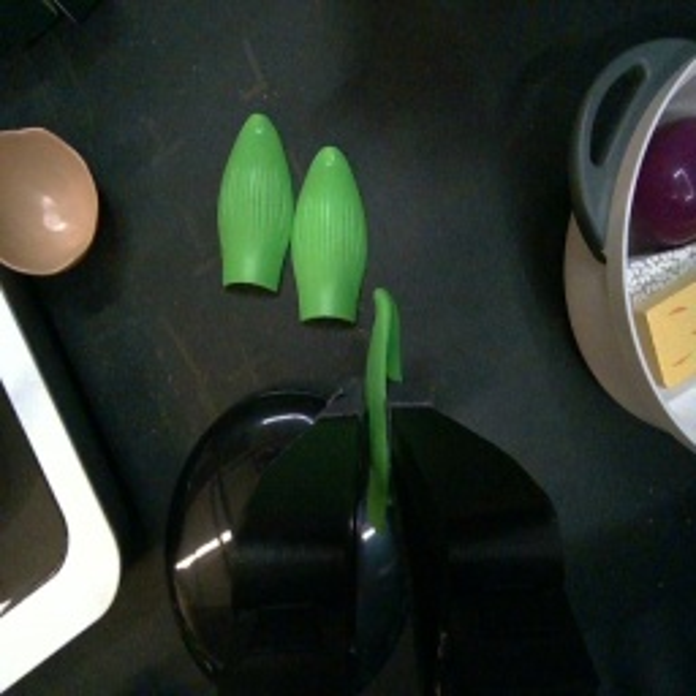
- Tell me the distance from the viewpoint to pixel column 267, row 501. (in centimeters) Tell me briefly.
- Looking through the camera, pixel column 267, row 501 is about 7.9 centimeters away.
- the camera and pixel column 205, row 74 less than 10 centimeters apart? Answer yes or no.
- no
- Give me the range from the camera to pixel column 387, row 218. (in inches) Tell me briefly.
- Measured from the camera, pixel column 387, row 218 is 8.0 inches away.
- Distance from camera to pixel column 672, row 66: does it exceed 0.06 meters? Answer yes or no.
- yes
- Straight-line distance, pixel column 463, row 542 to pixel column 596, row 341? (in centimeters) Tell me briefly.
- The estimated distance from pixel column 596, row 341 to pixel column 463, row 542 is 12.8 centimeters.
